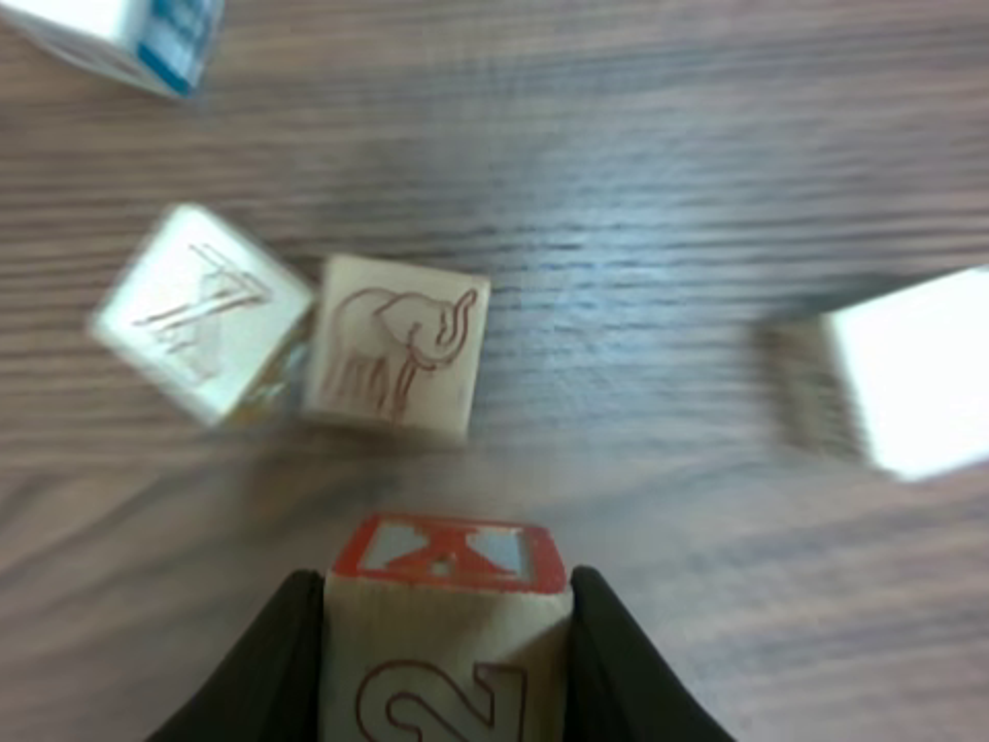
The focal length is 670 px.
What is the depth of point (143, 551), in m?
0.16
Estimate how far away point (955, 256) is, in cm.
14.6
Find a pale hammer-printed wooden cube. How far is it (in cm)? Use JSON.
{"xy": [448, 588], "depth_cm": 7.7}
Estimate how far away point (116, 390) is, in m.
0.16
